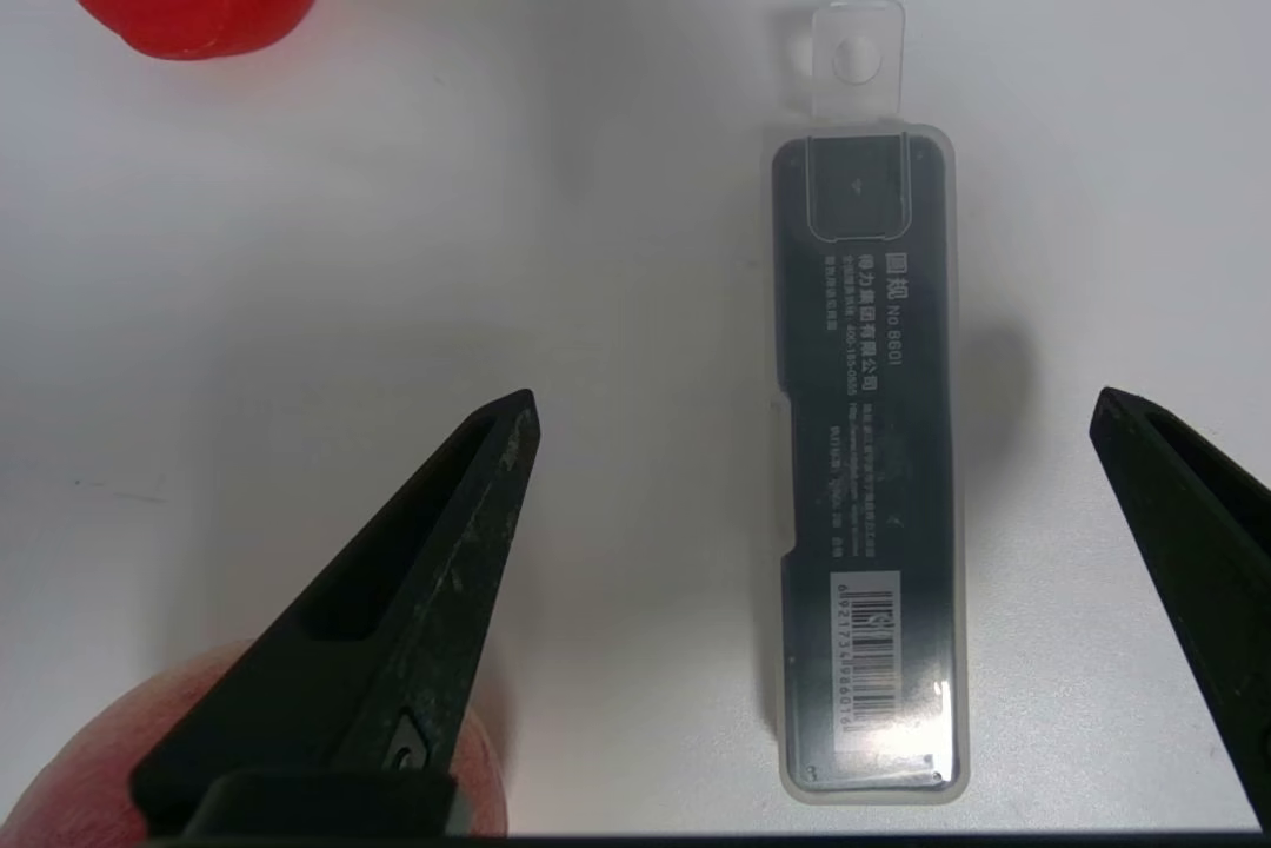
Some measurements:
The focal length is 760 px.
<question>Any idea how wide the barcode label is? (in millimeters)</question>
<answer>It's about 13 mm across.</answer>
<question>How far does the barcode label extend at its longest? (in millimeters)</question>
<answer>Maybe 34 mm.</answer>
<question>From where this photo was taken, how far away is the barcode label? (in millimeters)</question>
<answer>Around 147 mm.</answer>
